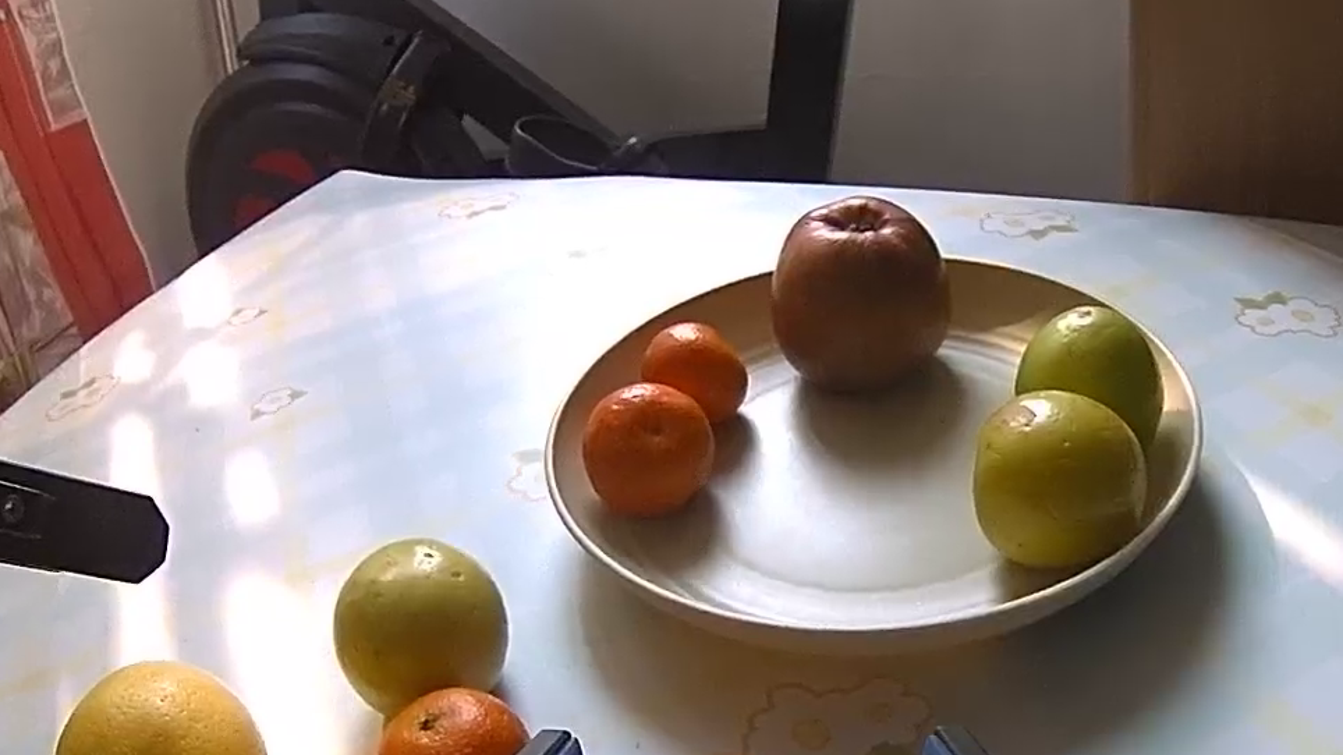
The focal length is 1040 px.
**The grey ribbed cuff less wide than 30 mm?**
I can't see the grey ribbed cuff here.

